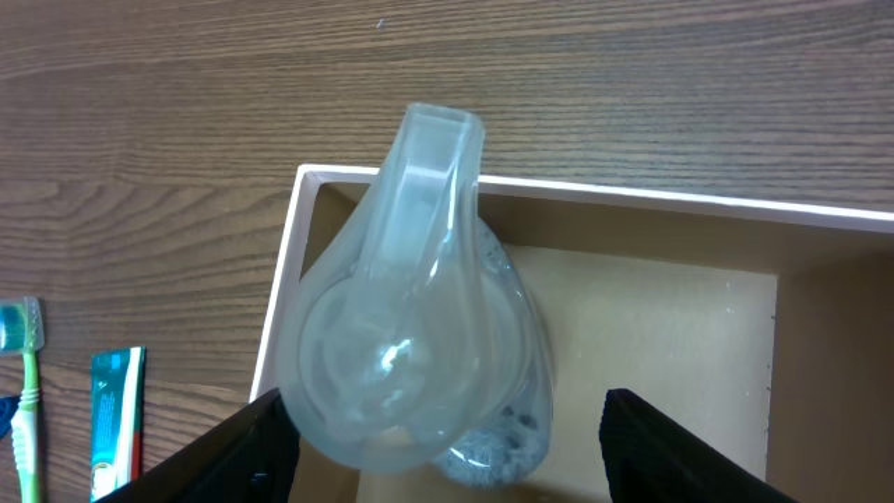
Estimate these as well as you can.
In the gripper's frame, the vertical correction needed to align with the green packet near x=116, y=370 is 11 centimetres down.
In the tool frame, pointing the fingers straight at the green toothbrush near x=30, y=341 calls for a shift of 26 centimetres left and 10 centimetres down.
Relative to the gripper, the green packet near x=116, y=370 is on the left.
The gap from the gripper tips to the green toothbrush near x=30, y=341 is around 33 centimetres.
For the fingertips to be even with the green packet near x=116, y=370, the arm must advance 14 centimetres.
